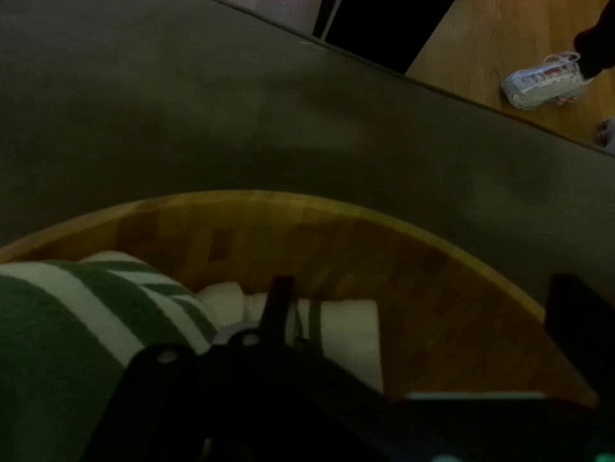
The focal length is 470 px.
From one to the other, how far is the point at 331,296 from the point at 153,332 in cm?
10.3

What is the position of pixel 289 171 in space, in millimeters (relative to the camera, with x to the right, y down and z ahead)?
(-15, -50, 400)

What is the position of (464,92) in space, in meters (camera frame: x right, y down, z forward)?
(0.430, -0.377, 1.260)

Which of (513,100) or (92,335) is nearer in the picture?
(92,335)

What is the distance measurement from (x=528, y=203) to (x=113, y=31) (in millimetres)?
420

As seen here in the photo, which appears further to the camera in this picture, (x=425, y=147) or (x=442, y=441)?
(x=425, y=147)

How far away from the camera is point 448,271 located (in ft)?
0.698

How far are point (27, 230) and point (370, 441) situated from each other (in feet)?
1.086

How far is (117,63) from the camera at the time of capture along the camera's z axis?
40.4 centimetres

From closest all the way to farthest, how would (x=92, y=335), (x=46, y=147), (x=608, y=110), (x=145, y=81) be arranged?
(x=92, y=335) < (x=46, y=147) < (x=145, y=81) < (x=608, y=110)

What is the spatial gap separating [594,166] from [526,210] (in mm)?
139

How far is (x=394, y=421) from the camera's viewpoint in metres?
0.079

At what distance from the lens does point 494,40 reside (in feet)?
4.553

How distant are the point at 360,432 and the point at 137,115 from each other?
36.4cm

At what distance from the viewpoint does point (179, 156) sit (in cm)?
38.0

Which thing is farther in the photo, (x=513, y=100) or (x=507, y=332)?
(x=513, y=100)

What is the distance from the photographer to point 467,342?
22.0 cm

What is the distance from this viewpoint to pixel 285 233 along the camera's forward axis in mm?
225

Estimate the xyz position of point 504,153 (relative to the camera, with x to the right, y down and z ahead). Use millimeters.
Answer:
(209, -82, 487)

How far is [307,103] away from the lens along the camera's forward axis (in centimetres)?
43.8

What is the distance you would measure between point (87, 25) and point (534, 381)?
0.432 metres

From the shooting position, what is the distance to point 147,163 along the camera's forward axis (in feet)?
1.220

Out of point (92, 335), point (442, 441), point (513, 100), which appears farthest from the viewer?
point (513, 100)
